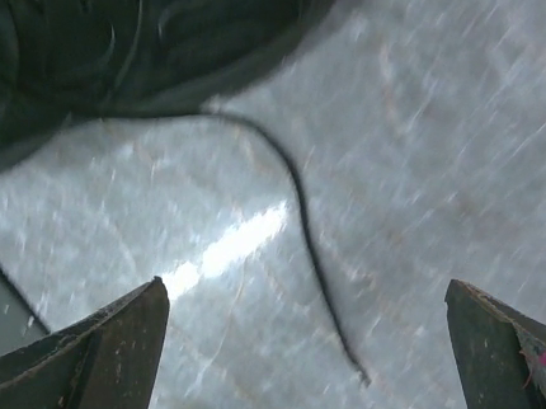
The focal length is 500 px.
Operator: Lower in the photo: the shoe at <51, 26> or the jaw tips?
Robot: the jaw tips
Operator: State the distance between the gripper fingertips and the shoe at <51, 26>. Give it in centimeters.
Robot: 13.0 cm
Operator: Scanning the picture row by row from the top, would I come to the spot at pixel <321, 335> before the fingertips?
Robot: no
